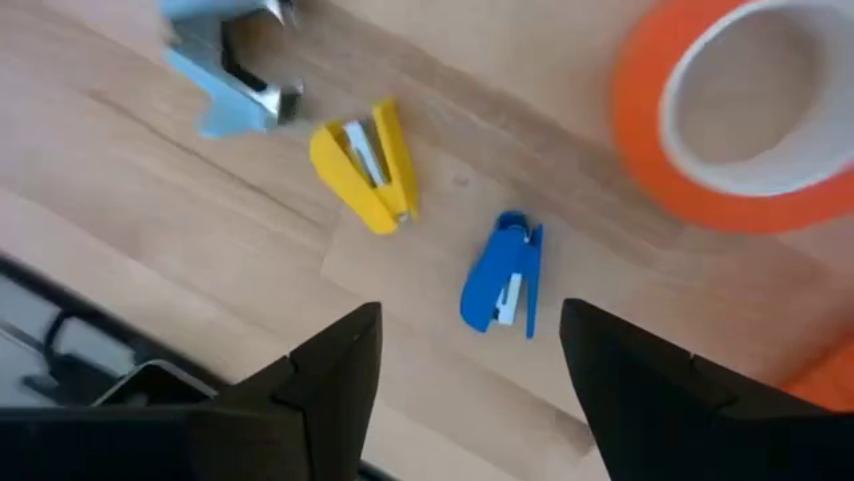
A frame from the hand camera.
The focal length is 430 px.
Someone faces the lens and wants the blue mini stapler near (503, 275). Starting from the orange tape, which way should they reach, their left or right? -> right
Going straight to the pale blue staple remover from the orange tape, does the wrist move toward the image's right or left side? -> left
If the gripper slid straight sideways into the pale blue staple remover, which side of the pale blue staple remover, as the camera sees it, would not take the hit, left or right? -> left
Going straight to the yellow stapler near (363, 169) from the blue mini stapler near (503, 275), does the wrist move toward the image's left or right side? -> left
